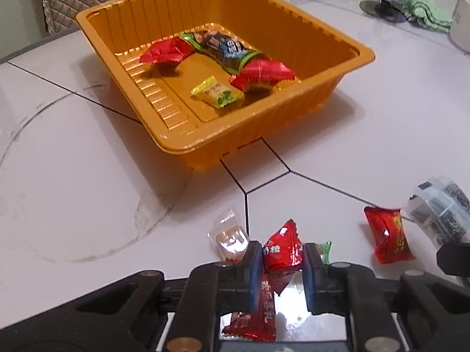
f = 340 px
Question: The orange tray at (120, 29) remains still. In the picture, must the red candy wrapper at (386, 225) travel down or up to get to it?
Answer: up

Question: Compared with the red candy wrapper, is the small red packet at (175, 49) on the right or the left in the picture?
Answer: left

Question: Would you say the red candy wrapper is farther from the viewer than the orange tray at (120, 29), or closer to the viewer?
Answer: closer

Question: Compared with the orange tray at (120, 29), is the red candy wrapper on the right or the left in the picture?
Answer: right

Question: quick one: in the image, would the red candy wrapper go down or up to get to the small red packet?
Answer: up

